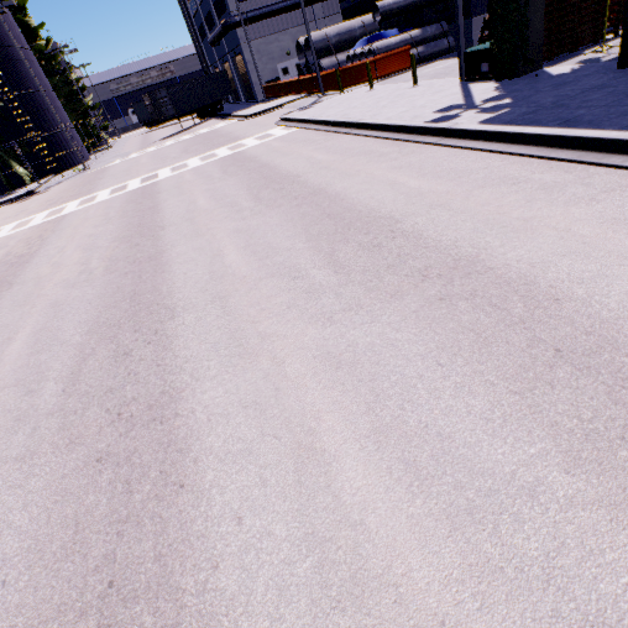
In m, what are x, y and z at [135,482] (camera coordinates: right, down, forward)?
(-1.51, 1.43, 3.33)

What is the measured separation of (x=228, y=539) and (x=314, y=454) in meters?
0.83

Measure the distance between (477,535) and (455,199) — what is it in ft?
17.6

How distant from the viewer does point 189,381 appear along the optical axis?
4.30m

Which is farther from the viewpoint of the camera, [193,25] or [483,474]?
[193,25]

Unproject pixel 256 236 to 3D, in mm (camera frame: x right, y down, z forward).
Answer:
(-1100, -1471, 7552)

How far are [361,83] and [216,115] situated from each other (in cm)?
2183

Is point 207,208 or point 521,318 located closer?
point 521,318

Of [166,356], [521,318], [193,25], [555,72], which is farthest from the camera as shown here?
[193,25]

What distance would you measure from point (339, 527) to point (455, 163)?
7396 millimetres

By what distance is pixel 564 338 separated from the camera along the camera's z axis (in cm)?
336

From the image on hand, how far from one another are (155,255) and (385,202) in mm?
4831

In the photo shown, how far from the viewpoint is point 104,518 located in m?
3.11

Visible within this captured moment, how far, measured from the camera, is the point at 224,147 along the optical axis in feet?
63.8

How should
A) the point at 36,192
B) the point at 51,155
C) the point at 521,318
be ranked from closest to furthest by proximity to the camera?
the point at 521,318
the point at 36,192
the point at 51,155

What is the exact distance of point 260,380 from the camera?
13.1ft

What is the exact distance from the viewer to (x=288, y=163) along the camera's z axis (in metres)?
12.2

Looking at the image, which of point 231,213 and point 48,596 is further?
point 231,213

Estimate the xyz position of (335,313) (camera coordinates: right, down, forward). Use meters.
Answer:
(0.25, 0.00, 4.63)

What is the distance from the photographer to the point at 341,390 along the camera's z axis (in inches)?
141

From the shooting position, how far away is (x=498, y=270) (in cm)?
445

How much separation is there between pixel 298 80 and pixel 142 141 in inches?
776

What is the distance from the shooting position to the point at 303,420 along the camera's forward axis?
3389mm
